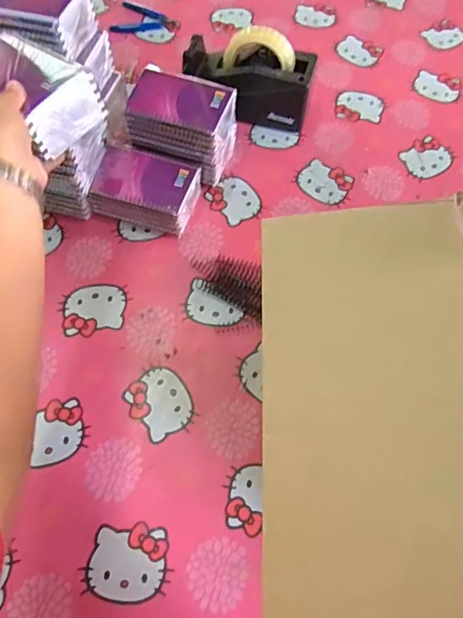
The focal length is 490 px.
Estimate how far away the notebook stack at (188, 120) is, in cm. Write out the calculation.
Endpoints: (126, 107), (235, 141)
Actual size ≈ 16.6 cm
Size in pixels = √((235 − 126)² + (141 − 107)²) = 114 px
Depth = focal length × actual size ÷ size in pixels = 490 × 16.6 ÷ 114 = 71.4 cm
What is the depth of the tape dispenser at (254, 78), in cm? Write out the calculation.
Endpoints: (182, 58), (309, 87)
Actual size ≈ 20.1 cm
Size in pixels = √((309 − 182)² + (87 − 58)²) = 130 px
Depth = focal length × actual size ÷ size in pixels = 490 × 20.1 ÷ 130 = 75.8 cm
